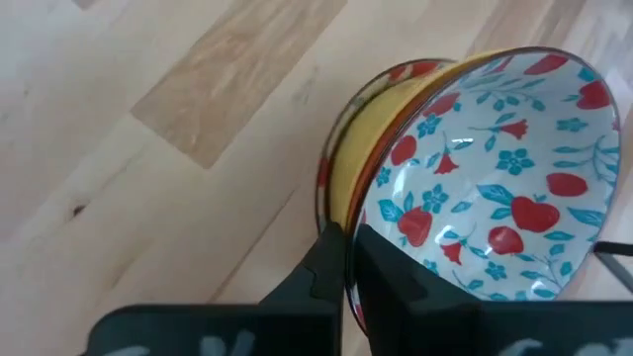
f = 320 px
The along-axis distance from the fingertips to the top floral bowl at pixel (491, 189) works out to 4.2 centimetres.
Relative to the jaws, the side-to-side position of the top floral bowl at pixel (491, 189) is 6.9 centimetres right.
